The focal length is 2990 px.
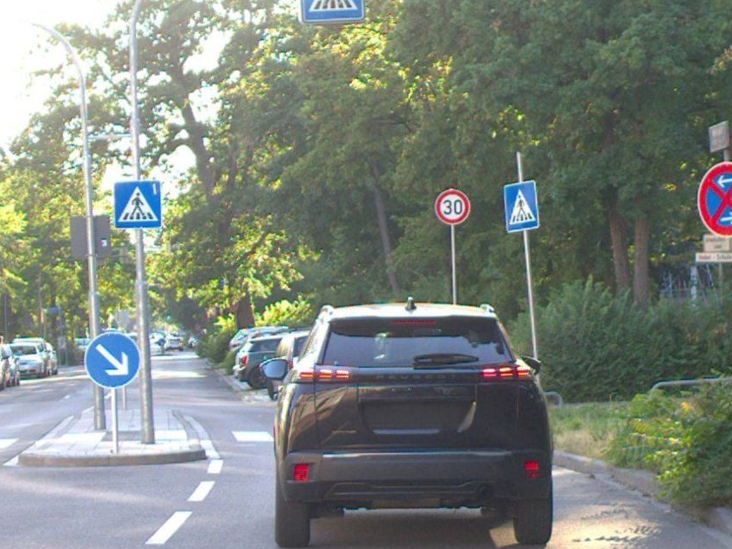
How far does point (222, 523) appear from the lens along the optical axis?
20800 mm

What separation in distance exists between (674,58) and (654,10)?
1.53m

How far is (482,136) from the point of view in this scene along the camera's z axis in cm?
5836

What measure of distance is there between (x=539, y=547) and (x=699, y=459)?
3186 millimetres

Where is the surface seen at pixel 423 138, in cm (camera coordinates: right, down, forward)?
(130, -307, 6819)

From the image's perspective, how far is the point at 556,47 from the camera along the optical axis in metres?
50.2

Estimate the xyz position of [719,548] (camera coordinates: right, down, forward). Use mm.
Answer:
(2188, 1684, 18479)

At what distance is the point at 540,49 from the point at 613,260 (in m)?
10.4

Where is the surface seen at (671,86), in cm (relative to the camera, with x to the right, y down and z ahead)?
(528, -323, 5180)

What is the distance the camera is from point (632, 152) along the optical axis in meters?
51.6

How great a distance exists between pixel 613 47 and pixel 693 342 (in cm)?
516

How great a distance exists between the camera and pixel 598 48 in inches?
1998

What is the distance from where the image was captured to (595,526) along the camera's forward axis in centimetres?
2039

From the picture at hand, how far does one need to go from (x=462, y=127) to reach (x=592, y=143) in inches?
304

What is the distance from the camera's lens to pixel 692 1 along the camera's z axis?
1989 inches

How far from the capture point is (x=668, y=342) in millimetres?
50718

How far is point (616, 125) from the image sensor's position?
52.8 metres

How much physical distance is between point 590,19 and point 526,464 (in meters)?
33.3
